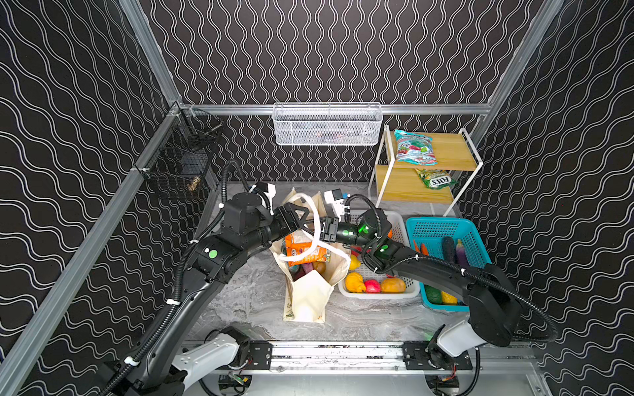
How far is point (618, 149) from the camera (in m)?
0.533
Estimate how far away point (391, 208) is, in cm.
113.4
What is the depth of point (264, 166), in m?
1.202
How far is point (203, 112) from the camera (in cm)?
93.6
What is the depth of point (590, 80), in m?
0.597
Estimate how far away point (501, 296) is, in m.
0.481
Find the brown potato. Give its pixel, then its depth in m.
(320, 266), 0.856 m
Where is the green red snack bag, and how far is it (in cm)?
(416, 149), 81.9 cm
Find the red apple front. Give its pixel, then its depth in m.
(372, 286), 0.832 m
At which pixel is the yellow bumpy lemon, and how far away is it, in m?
(354, 283), 0.845 m
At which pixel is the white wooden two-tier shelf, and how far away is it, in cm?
(424, 183), 99.3 cm
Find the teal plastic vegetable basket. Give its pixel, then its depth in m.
(425, 235), 1.011 m
